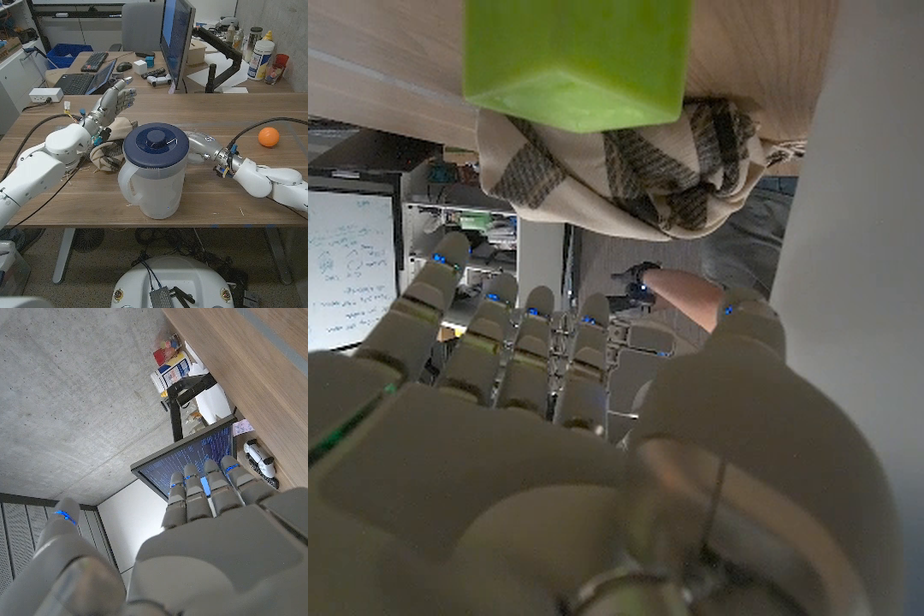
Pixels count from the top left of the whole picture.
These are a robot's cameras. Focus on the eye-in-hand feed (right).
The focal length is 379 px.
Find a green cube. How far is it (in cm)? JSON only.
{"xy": [576, 62], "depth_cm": 9.9}
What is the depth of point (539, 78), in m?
0.103
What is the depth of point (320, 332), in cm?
165.8
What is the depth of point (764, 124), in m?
0.360
